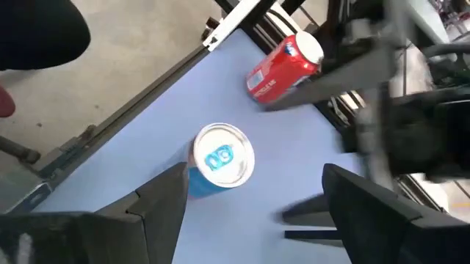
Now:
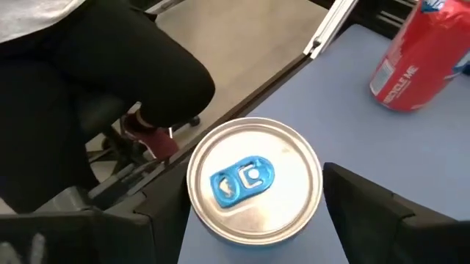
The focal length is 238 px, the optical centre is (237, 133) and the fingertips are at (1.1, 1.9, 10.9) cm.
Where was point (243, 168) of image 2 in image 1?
[220, 150]
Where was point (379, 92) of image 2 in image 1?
[252, 89]
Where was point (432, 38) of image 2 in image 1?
[286, 68]
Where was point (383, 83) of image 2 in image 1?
[256, 84]
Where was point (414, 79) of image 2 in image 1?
[273, 87]
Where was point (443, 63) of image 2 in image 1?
[287, 82]
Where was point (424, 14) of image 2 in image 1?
[284, 53]
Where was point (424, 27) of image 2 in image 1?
[283, 60]
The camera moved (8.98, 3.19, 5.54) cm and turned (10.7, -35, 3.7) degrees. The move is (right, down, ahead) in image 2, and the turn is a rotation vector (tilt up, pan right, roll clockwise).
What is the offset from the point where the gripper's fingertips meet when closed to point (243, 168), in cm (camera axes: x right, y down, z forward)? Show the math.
Same point in image 1: (220, 150)
Lens distortion: small
Without the rotation = (220, 150) rotated by (-10.7, 35, -3.7) degrees = (386, 200)
Disparity in x = 386 - 243 = 143 px
Pixels from centre = 386 - 237 = 149 px
Depth = (focal length * move right - pixels from centre * move ahead) / disparity = (238 * 8.98 - 149 * 5.54) / 143 = (2137.24 - 825.46) / 143 = 1311.78 / 143 = 9.2 cm
Right of the camera = (x - centre x) * depth / focal length = (243 - 237) * 9.2 / 238 = 0.2 cm
Down from the camera = (y - centre y) * depth / focal length = (168 - 133) * 9.2 / 238 = 1.4 cm
From the fingertips = (right, down, depth) - fingertips = (0.2, 1.4, 9.2) - (1.1, 1.9, 10.9) = (-0.9, -0.5, -1.7) cm
Would closing now pinch that exact spot? maybe
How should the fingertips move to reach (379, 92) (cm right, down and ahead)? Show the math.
Same point in image 1: (252, 89)
Lens distortion: small
Without the rotation = (252, 89) rotated by (-10.7, 35, -3.7) degrees = (423, 123)
Disparity in x = 423 - 379 = 44 px
Pixels from centre = 423 - 237 = 186 px
Depth = (focal length * move right - pixels from centre * move ahead) / disparity = (238 * 8.98 - 186 * 5.54) / 44 = (2137.24 - 1030.44) / 44 = 1106.8 / 44 = 25.2 cm
Right of the camera ~ 15.2 cm
Down from the camera ~ -4.4 cm
From the fingertips = (right, down, depth) - fingertips = (15.2, -4.4, 25.2) - (1.1, 1.9, 10.9) = (14.1, -6.3, 14.3) cm
Would closing now pinch that exact spot? no
